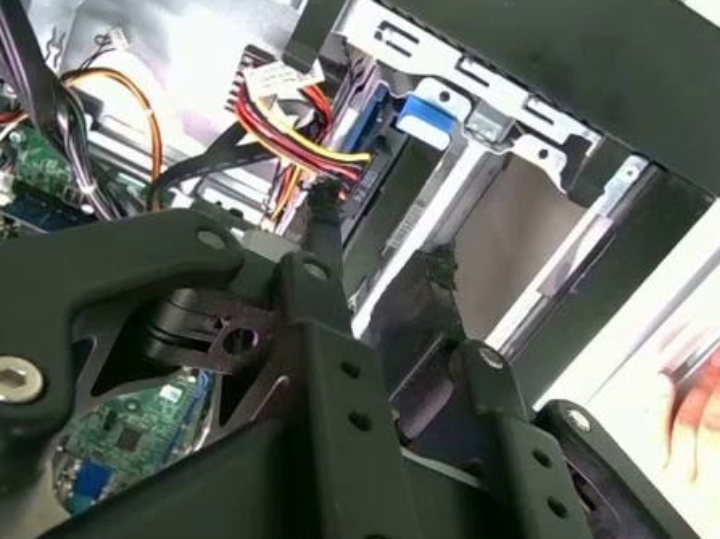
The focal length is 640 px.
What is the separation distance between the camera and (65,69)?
329mm

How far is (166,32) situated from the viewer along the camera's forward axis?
1.085 feet

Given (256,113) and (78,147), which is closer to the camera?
(256,113)

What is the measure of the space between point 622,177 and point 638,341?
0.259 m

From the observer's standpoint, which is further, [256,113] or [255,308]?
[256,113]

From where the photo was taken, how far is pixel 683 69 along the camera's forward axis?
175mm

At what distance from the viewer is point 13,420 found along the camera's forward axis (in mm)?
60

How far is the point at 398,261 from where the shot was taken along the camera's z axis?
22.1cm

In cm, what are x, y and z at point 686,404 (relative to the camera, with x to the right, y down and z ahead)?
(20.7, 8.6, 41.3)

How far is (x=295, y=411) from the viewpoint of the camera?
3.31 inches

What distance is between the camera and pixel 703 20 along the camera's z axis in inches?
6.71

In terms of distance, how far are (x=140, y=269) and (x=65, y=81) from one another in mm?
269

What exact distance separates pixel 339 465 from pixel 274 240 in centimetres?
6.2

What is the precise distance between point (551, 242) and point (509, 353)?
2.19 inches

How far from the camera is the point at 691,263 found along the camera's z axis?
39.5cm

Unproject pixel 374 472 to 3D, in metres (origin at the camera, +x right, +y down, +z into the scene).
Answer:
(0.002, 0.024, 0.074)

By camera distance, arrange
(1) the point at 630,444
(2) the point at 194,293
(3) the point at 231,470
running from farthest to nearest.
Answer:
(1) the point at 630,444 > (2) the point at 194,293 > (3) the point at 231,470

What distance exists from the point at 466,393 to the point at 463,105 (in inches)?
4.26

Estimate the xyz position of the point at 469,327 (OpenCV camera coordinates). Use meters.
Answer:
(0.050, 0.027, 0.296)

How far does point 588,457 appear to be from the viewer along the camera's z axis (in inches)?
4.35

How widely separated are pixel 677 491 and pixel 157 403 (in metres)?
0.352

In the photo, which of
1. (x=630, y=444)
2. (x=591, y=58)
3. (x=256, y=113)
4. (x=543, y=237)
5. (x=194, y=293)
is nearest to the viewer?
(x=194, y=293)

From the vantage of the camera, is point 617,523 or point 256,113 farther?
point 256,113
